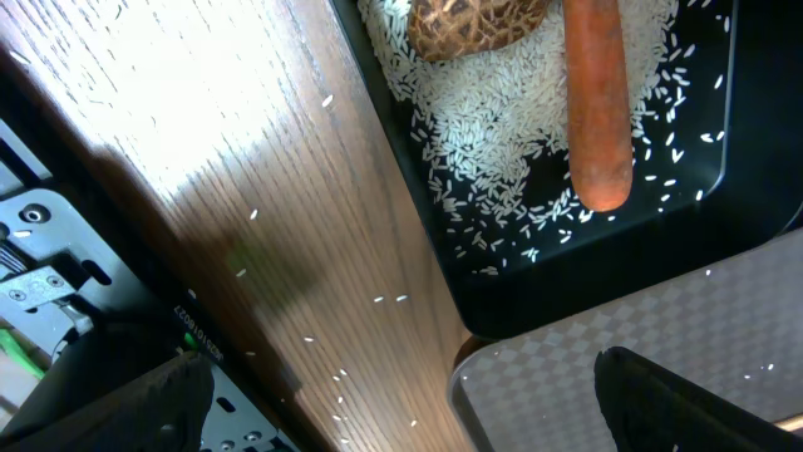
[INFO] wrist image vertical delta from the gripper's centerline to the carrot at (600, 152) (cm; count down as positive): -2.0
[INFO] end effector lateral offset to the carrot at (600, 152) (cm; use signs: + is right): +9.2
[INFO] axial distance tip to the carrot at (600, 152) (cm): 11.5
